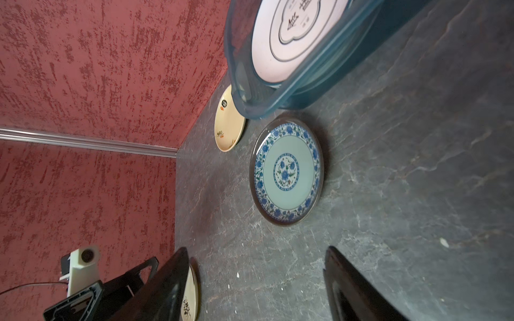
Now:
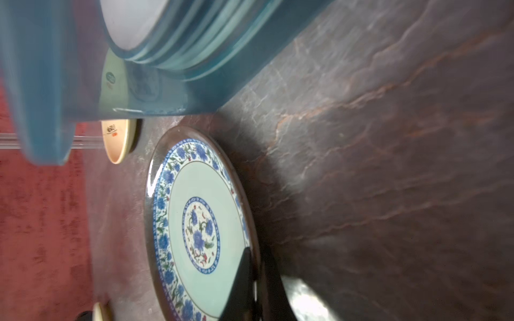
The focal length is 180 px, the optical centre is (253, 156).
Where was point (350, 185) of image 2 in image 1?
[372, 125]
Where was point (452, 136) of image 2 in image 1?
[405, 100]
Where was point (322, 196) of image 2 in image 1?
[360, 133]
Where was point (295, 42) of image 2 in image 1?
[348, 75]
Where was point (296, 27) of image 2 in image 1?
[348, 70]
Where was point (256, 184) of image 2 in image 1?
[328, 137]
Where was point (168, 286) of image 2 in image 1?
[267, 209]
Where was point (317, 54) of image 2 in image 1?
[357, 79]
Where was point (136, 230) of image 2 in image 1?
[234, 194]
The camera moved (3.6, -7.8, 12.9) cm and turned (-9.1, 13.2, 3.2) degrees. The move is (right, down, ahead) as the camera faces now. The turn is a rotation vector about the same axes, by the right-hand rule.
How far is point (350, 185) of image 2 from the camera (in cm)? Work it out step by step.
Same point in image 1: (372, 125)
Lens distortion: small
With the camera's turn undone = (372, 125) rotated by (9.1, -13.2, -3.2) degrees = (320, 95)
Shift in y = 95 - 185 = -90 px
Pixels from centre = 95 - 156 = -61 px
Depth = (focal length * move down - pixels from centre * move ahead) / shift = (180 * (-7.8) - (-61) * 12.9) / (-90) = (-1404 - (-786.9)) / (-90) = -617.1 / (-90) = 6.9 cm
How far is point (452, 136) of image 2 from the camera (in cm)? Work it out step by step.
Same point in image 1: (405, 100)
Lens distortion: small
With the camera's turn undone = (405, 100) rotated by (9.1, -13.2, -3.2) degrees = (348, 71)
Shift in x = 348 - 452 = -104 px
Pixels from centre = 348 - 253 = 95 px
Depth = (focal length * move right - pixels from centre * move ahead) / shift = (180 * 3.6 - 95 * 12.9) / (-104) = (648 - 1225.5) / (-104) = -577.5 / (-104) = 5.6 cm
